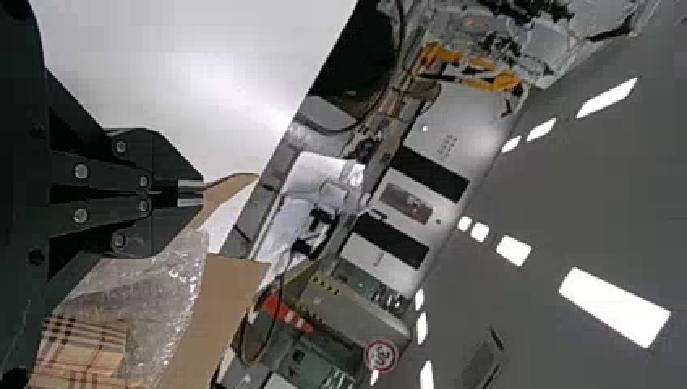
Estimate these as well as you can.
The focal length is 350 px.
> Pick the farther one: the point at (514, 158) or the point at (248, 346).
The point at (514, 158), by depth.
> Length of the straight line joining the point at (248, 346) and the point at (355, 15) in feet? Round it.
Approximately 6 ft.
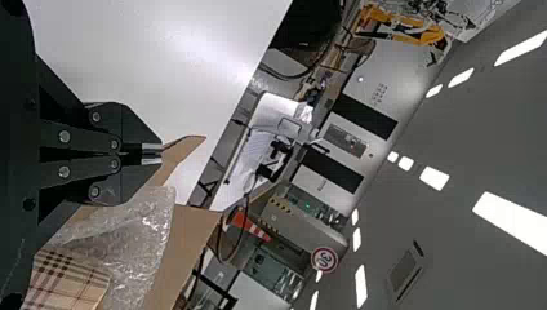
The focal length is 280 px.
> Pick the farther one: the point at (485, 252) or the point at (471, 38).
The point at (471, 38), by depth.
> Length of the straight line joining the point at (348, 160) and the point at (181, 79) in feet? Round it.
Approximately 33 ft.
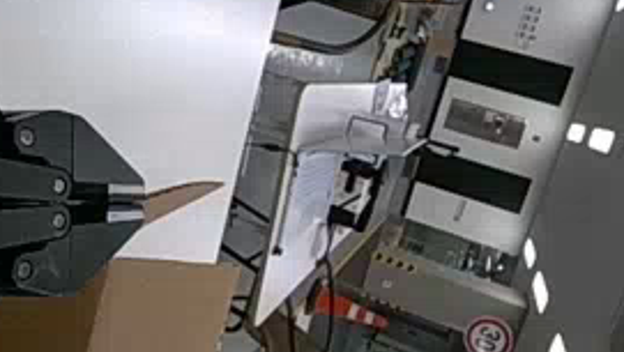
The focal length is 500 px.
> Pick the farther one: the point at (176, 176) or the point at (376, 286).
The point at (376, 286), by depth.
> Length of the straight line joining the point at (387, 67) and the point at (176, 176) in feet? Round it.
Approximately 15 ft.
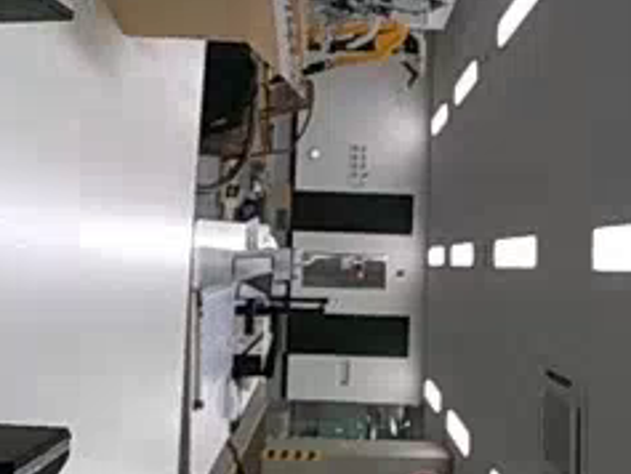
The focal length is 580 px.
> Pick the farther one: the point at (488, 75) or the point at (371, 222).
The point at (371, 222), by depth.
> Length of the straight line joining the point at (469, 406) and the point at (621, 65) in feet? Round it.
Approximately 16 ft.
